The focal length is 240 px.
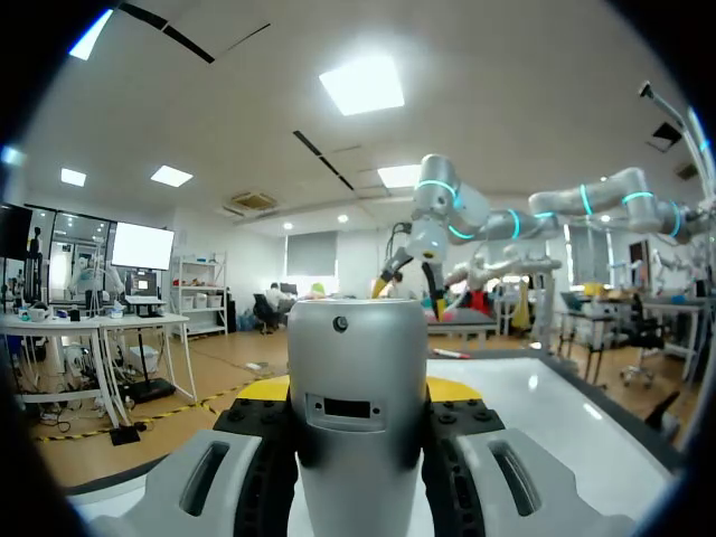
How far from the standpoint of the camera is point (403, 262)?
0.495 m

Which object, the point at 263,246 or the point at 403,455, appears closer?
the point at 403,455

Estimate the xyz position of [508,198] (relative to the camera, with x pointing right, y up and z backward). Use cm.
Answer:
(260.6, 140.7, -353.1)

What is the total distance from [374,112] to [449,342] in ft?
11.126

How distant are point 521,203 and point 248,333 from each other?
5.959 metres

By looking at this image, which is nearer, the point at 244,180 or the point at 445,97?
the point at 445,97

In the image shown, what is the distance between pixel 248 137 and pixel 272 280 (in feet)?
13.347

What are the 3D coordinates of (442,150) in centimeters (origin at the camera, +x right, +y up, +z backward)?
(96.8, 155.2, -250.5)

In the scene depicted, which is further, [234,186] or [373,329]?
[234,186]

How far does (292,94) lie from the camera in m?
1.570

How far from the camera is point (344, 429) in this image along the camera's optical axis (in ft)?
0.219

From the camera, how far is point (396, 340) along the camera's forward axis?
71 millimetres

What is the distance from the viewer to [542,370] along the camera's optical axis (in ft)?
1.491

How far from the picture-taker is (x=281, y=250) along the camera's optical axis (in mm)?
5694

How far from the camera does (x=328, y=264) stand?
17.353 feet

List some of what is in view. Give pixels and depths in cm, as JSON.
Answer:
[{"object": "probe", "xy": [359, 379], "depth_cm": 6.8}]

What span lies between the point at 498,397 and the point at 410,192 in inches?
155.22

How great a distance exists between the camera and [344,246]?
5.279 metres
